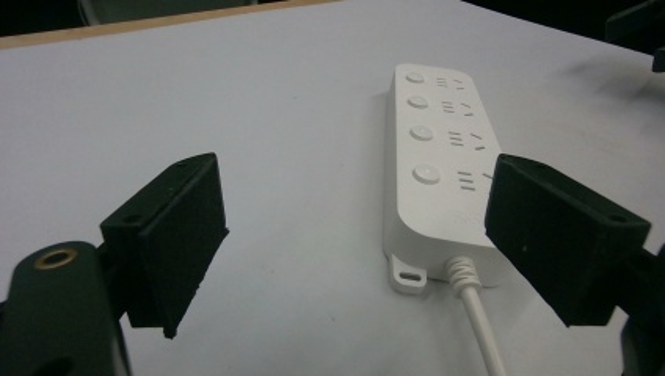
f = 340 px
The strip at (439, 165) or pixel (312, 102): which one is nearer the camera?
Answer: strip at (439, 165)
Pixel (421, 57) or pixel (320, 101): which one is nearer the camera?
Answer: pixel (320, 101)
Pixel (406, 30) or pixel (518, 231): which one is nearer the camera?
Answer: pixel (518, 231)
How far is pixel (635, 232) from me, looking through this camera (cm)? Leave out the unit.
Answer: 6.6
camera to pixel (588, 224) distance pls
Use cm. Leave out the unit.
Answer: 7.0
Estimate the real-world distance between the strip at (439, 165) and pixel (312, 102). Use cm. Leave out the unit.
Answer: 14.8
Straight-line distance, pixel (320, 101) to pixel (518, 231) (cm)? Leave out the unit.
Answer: 24.6
